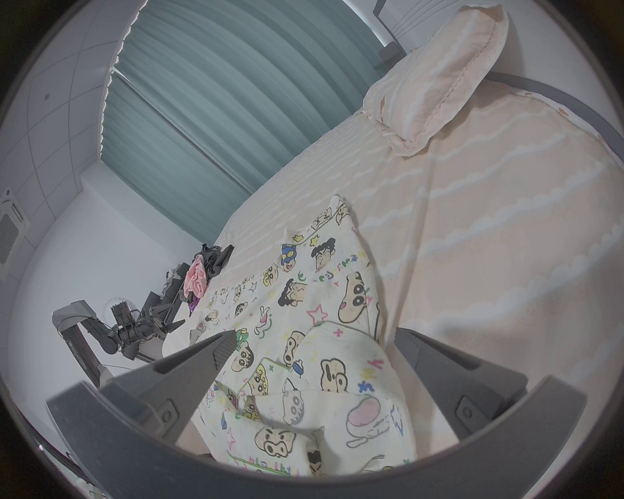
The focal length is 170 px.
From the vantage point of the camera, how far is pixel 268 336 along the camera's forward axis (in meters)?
0.228

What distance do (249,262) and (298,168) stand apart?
1.793 feet

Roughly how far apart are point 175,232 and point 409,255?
120.10 inches

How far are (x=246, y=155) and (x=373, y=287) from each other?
1.695 m

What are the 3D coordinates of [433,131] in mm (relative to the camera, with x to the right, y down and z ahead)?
(210, -206, 212)

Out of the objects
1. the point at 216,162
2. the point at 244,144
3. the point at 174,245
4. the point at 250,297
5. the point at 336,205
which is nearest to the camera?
the point at 336,205

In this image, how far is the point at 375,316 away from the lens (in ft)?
0.446

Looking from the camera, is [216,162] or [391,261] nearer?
[391,261]

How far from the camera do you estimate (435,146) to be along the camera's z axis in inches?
8.40

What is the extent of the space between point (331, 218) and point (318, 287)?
0.135m

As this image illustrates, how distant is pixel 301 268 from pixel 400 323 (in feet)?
0.542

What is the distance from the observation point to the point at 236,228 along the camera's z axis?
978 millimetres

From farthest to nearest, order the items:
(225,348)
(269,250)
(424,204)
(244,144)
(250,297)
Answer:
(244,144)
(269,250)
(250,297)
(424,204)
(225,348)

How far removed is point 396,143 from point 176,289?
2.821 metres

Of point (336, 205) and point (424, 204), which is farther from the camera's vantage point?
point (336, 205)

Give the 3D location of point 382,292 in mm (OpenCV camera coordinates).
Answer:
(71, 43, 159)

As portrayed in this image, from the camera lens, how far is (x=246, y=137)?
49.95 inches

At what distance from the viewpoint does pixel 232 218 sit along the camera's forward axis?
146.6 cm

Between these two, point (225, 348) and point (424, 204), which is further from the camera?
point (424, 204)

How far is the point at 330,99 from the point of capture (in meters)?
0.998

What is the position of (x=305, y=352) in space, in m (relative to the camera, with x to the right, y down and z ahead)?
(-0.006, 0.104, 0.153)

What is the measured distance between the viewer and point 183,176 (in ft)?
5.137

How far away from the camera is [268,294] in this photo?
0.930 feet
